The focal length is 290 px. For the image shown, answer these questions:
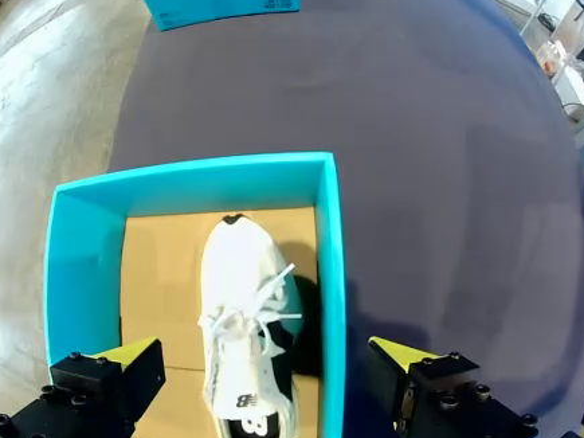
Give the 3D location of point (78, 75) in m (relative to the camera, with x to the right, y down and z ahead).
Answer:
(-1.576, -1.131, 1.498)

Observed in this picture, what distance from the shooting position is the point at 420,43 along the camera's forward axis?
44.3cm

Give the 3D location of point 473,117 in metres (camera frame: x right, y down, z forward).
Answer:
(0.319, -0.179, 0.401)

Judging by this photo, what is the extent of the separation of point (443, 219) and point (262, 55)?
1.285 ft

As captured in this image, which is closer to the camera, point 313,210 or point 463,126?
point 313,210

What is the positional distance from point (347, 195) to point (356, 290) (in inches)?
4.86

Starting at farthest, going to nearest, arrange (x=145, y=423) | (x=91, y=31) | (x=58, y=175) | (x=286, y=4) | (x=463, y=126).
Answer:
1. (x=91, y=31)
2. (x=58, y=175)
3. (x=286, y=4)
4. (x=463, y=126)
5. (x=145, y=423)

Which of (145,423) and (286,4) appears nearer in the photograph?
(145,423)

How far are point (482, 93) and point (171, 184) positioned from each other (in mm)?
552

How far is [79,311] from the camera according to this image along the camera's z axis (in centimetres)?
25.6

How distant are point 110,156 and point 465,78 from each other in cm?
65.8

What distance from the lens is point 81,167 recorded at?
1290mm

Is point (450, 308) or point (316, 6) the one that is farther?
point (316, 6)

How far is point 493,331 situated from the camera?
318mm

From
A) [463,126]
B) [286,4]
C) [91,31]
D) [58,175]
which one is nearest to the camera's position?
[463,126]

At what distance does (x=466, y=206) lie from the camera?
14.30 inches

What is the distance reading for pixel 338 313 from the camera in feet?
0.66

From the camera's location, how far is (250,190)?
0.30 meters

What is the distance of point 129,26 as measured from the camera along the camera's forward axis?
160.0 cm

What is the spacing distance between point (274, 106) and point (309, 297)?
278 mm

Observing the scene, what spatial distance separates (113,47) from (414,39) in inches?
83.79

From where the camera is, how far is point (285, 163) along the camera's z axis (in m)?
0.24

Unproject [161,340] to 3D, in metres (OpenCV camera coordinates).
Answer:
(-0.172, 0.162, 0.325)
